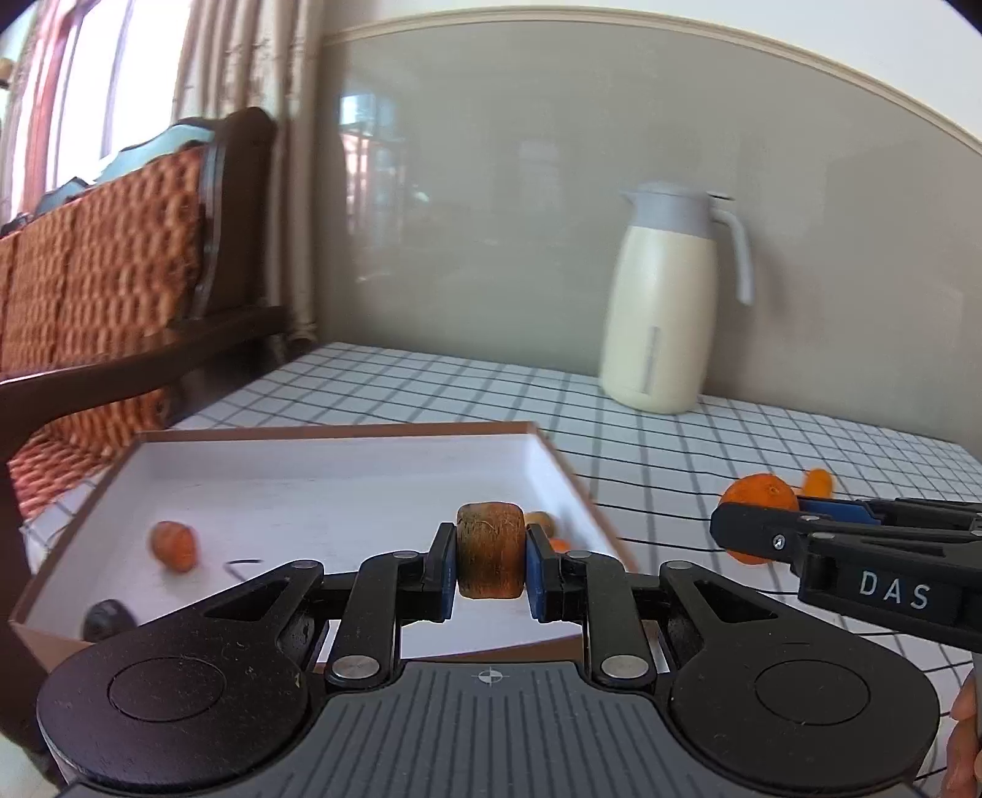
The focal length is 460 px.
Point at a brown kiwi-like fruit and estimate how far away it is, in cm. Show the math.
Pixel: (491, 547)
Opposite edges: (491, 502), (491, 598)
Size in the image = 598 − 502 = 96 px
Real size ≈ 3.0 cm
Depth = focal length × real size / size in the image = 460 × 3.0 / 96 = 14.4 cm
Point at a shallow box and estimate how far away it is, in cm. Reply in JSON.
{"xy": [344, 431], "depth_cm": 34.1}
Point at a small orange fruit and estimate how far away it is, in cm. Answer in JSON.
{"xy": [175, 545], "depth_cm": 22.3}
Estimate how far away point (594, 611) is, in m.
0.08
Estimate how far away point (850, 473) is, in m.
0.41
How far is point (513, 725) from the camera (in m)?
0.05
